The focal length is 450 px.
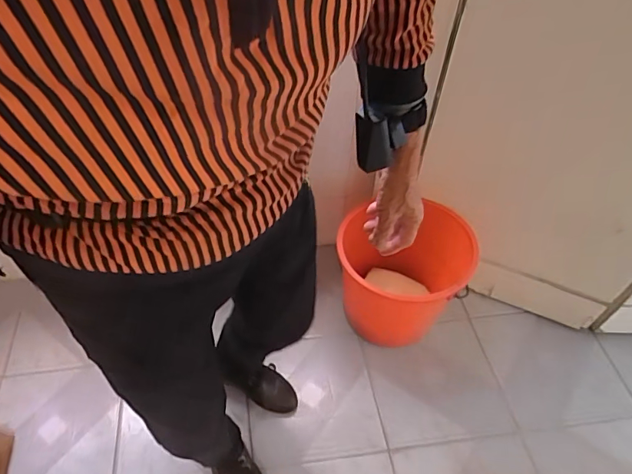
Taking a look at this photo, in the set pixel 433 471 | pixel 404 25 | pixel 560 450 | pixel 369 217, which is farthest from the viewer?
pixel 560 450

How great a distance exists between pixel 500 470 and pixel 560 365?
37.6 centimetres

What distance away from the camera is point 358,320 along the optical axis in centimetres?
116.0

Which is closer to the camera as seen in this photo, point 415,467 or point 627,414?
point 415,467

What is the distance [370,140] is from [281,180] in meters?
0.132

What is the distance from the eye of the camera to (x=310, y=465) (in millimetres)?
1000

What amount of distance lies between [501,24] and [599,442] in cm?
111.2

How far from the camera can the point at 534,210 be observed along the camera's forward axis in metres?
1.202

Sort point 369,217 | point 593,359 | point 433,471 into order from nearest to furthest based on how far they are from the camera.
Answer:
point 369,217, point 433,471, point 593,359

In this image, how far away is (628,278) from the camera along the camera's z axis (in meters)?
1.075

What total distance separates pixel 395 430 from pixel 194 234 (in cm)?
89.7

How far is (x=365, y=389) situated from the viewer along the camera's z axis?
113.1cm

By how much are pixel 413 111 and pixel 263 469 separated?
2.742 feet

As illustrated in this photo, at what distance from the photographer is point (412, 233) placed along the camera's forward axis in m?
0.584

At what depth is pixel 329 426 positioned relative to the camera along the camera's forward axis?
1066mm

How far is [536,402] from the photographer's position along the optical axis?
1.197 m

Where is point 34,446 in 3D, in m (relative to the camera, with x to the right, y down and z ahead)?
(-0.670, 0.499, 1.013)

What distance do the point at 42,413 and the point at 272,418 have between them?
1.895 feet

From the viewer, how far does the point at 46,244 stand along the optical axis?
1.063 ft

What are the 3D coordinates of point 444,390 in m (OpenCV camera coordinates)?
(0.311, 0.376, 1.120)

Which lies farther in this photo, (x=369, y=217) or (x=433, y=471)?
(x=433, y=471)

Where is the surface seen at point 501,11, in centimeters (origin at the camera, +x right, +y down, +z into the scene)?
(51.5, -62.6, 134.2)

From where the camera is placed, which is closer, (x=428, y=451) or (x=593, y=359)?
(x=428, y=451)
